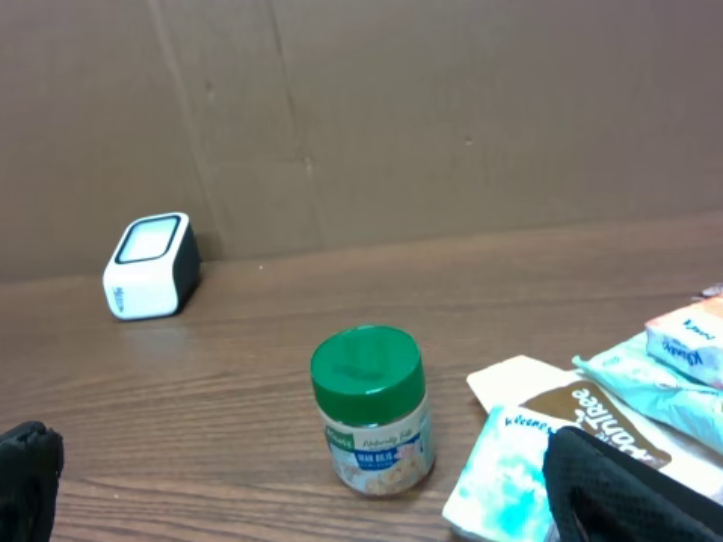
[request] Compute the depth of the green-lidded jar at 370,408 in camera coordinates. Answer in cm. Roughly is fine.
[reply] 26 cm
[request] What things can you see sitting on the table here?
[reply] a small white and black device, a lidded jar, and several packets
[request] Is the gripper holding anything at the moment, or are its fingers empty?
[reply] The gripper doesn't appear to be holding anything between its open fingers.
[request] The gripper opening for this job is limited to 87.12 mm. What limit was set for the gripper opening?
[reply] 87.12 mm
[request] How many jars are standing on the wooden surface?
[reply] one
